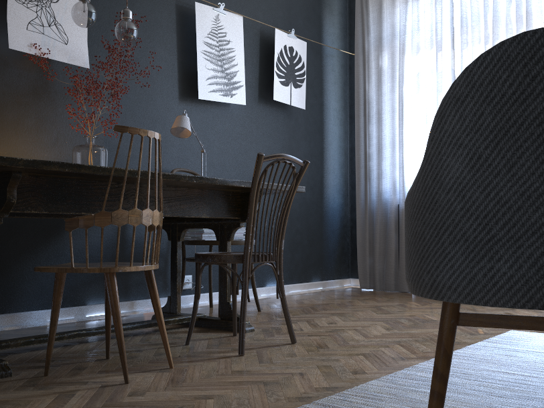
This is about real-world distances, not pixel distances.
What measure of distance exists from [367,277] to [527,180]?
168 inches

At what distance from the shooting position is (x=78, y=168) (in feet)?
6.68

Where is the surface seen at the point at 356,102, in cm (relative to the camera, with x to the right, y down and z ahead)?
(76, -91, 529)

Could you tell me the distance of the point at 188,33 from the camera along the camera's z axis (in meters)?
4.10

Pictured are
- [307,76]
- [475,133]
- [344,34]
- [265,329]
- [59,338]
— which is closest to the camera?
[475,133]

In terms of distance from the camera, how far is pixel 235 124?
442 centimetres

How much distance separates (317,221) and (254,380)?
10.6 feet

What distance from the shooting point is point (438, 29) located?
15.7 feet

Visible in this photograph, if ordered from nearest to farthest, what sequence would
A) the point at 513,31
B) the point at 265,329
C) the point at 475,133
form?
the point at 475,133
the point at 265,329
the point at 513,31

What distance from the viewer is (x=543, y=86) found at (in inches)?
37.1

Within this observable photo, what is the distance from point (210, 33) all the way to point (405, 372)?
2.87 m

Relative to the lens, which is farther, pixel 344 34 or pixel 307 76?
pixel 344 34

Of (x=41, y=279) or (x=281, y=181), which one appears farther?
(x=281, y=181)

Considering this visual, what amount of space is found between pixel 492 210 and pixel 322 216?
165 inches

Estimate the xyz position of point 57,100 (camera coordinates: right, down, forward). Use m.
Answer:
(-1.20, -0.58, 3.35)

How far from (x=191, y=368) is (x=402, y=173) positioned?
3.27m

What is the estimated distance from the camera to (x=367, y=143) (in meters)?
5.23

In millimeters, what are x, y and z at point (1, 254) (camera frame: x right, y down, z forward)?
(-1387, 262, 3085)

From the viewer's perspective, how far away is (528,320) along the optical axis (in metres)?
1.18

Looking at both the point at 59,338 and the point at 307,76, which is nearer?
the point at 59,338

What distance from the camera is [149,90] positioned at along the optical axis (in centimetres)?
383

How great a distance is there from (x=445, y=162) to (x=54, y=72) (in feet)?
9.20

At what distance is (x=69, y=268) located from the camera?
6.44 ft
